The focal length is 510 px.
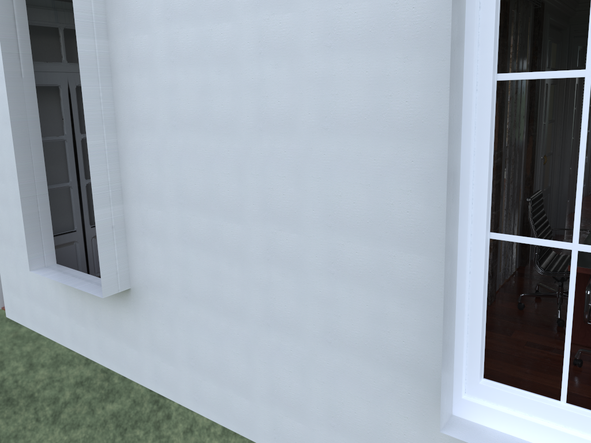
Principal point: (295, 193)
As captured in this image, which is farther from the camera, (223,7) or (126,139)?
(126,139)

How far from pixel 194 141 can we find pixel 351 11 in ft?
3.77

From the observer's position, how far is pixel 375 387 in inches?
91.9

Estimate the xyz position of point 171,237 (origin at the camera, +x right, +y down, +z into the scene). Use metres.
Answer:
(-0.74, 0.27, 3.05)

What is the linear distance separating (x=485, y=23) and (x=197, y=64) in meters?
1.52

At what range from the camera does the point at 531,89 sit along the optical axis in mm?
5289

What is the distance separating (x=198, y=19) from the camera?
8.62 feet

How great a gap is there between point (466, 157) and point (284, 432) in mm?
1831

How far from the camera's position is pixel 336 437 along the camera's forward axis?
2.53 meters

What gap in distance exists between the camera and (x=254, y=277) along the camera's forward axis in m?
2.69

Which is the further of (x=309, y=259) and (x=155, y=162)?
(x=155, y=162)

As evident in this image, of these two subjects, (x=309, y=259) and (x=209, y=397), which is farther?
(x=209, y=397)

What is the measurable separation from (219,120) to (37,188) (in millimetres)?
1927

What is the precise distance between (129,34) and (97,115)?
522mm

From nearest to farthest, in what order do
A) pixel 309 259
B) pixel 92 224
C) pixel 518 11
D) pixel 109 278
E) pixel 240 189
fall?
pixel 309 259 < pixel 240 189 < pixel 109 278 < pixel 518 11 < pixel 92 224

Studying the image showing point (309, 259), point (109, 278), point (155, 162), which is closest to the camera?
point (309, 259)

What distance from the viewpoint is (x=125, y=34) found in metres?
3.00

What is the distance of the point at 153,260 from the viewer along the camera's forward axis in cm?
319

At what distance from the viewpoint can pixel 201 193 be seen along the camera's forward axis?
2.83 meters

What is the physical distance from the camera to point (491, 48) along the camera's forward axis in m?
1.68

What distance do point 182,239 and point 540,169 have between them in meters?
4.36

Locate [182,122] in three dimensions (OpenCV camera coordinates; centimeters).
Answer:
(-63, -39, 283)

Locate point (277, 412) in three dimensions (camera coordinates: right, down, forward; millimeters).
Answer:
(-95, 1183, 2749)
